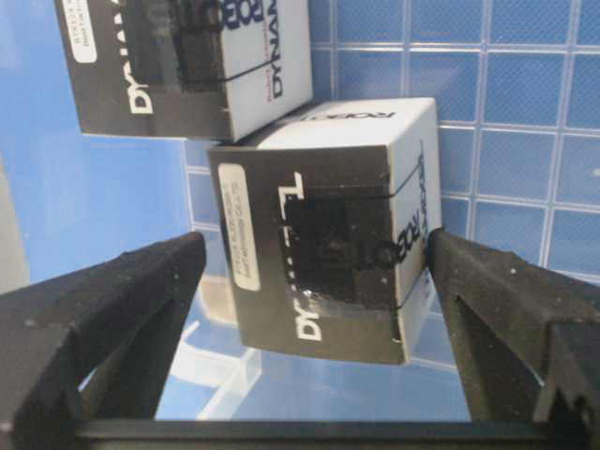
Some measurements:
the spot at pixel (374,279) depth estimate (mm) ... 145
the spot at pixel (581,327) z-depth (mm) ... 88
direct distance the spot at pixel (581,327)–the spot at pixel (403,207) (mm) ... 60
